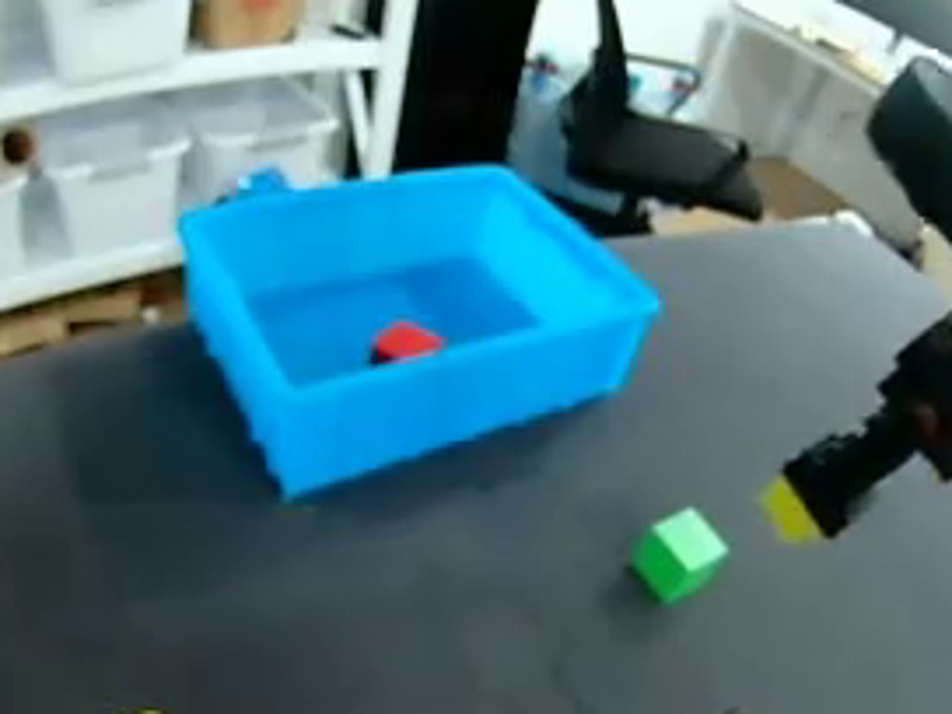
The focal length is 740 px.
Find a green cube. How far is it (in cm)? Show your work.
Location: (680, 547)
Opposite edges: (644, 583), (712, 528)
Span in pixels = √((712 − 644)² + (583 − 528)²) = 87 px
True span ≈ 4.3 cm
Depth = focal length × true span ÷ span in pixels = 740 × 4.3 ÷ 87 = 36.6 cm
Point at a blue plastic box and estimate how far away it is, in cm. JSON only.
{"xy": [456, 250], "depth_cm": 50.6}
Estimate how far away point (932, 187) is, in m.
0.156
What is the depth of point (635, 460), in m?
0.413
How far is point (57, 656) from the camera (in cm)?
27.5
